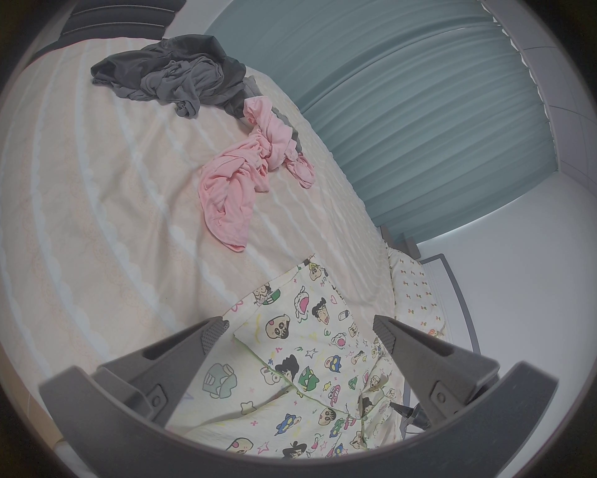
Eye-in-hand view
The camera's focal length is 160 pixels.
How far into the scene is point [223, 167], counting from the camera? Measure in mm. Roughly 227 mm from the viewpoint.
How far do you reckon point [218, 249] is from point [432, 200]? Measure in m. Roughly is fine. That's roughly 1.74 m.
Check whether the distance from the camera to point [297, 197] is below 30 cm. no
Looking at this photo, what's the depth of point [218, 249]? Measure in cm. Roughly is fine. About 21 cm from the camera.
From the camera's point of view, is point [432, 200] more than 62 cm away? yes
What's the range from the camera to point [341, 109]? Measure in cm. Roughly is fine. About 106 cm.
